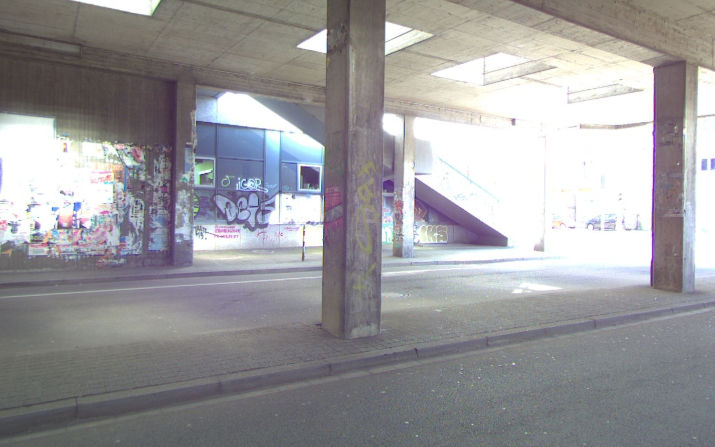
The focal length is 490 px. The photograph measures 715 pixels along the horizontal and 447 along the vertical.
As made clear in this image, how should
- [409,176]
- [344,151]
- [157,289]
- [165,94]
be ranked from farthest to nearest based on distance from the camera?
1. [409,176]
2. [165,94]
3. [157,289]
4. [344,151]

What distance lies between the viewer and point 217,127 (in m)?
16.3

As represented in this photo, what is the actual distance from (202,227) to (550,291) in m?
11.5

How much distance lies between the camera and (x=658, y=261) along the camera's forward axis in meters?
9.33

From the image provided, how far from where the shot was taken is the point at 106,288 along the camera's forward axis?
8807mm

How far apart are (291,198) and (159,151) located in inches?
249

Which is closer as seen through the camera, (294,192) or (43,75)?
(43,75)

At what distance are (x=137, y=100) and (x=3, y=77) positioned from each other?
2.67 meters

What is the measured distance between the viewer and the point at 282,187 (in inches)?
694

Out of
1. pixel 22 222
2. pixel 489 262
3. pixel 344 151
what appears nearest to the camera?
pixel 344 151

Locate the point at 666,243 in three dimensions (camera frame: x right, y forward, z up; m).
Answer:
(5.67, 9.22, -0.34)

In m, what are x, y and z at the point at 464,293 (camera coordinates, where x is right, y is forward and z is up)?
(1.84, 8.63, -1.17)

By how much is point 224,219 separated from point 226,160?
195cm

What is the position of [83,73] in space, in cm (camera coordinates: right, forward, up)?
(-629, 1110, 330)

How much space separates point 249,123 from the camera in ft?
55.2

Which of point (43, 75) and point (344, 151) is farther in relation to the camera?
point (43, 75)

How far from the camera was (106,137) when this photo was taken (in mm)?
11365

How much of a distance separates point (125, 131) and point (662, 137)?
37.6 feet

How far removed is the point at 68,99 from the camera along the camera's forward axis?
430 inches

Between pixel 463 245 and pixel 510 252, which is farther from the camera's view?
pixel 463 245

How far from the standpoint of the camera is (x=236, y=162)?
54.6ft

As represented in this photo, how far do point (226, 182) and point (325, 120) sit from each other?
11.8 m

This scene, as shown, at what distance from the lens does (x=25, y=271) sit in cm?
1036
